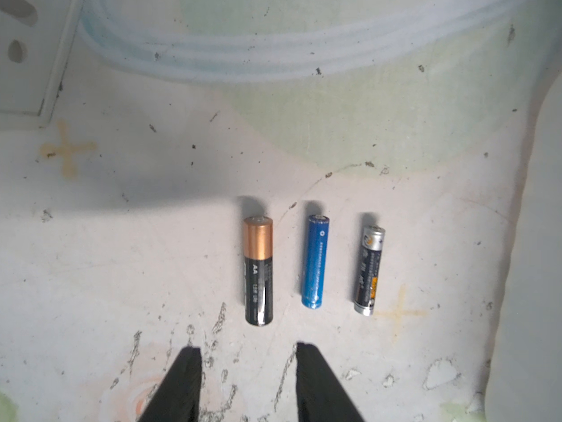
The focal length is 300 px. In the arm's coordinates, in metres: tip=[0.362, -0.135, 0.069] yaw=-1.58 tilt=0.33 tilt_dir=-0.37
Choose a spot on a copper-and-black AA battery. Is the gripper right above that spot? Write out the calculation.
Copper-and-black AA battery: pixel (259, 271)
Spot straight below the gripper: (236, 263)
Gap right in the image: about 0.010 m
Gap up in the image: about 0.001 m
Image right, in the arm's axes = (cos(yaw), sin(yaw)) = (cos(-1.58), sin(-1.58)) = (-0.009, -1.000)
Image up, in the arm's axes = (-sin(yaw), cos(yaw)) = (1.000, -0.009)
Move = gap right * image right + gap up * image up = 0.010 * (-0.009, -1.000) + 0.001 * (1.000, -0.009) = (0.001, -0.010) m
New position = tip + move = (0.362, -0.135) + (0.001, -0.010) = (0.363, -0.145) m
Distance to move = sqrt(0.001^2 + (-0.010)^2) = 0.010 m
Lined up (within 0.02 m)? 0.010 < 0.02, so yes
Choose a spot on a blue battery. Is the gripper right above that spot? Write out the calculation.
Blue battery: pixel (315, 262)
Spot straight below the gripper: (236, 263)
Gap right in the image: about 0.038 m
Gap up in the image: about 0.003 m
Image right, in the arm's axes = (cos(yaw), sin(yaw)) = (cos(-1.58), sin(-1.58)) = (-0.009, -1.000)
Image up, in the arm's axes = (-sin(yaw), cos(yaw)) = (1.000, -0.009)
Move = gap right * image right + gap up * image up = 0.038 * (-0.009, -1.000) + 0.003 * (1.000, -0.009) = (0.003, -0.038) m
New position = tip + move = (0.362, -0.135) + (0.003, -0.038) = (0.365, -0.173) m
Distance to move = sqrt(0.003^2 + (-0.038)^2) = 0.038 m
Lined up (within 0.02 m)? 0.038 >= 0.02, so no
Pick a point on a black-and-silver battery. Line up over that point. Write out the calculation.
Black-and-silver battery: pixel (369, 271)
Spot straight below the gripper: (236, 263)
Gap right in the image: about 0.066 m
Gap up in the image: about -0.002 m
Image right, in the arm's axes = (cos(yaw), sin(yaw)) = (cos(-1.58), sin(-1.58)) = (-0.009, -1.000)
Image up, in the arm's axes = (-sin(yaw), cos(yaw)) = (1.000, -0.009)
Move = gap right * image right + gap up * image up = 0.066 * (-0.009, -1.000) + (-0.002) * (1.000, -0.009) = (-0.003, -0.066) m
New position = tip + move = (0.362, -0.135) + (-0.003, -0.066) = (0.359, -0.201) m
Distance to move = sqrt((-0.003)^2 + (-0.066)^2) = 0.066 m
Already lined up (within 0.02 m)? 0.066 >= 0.02, so no
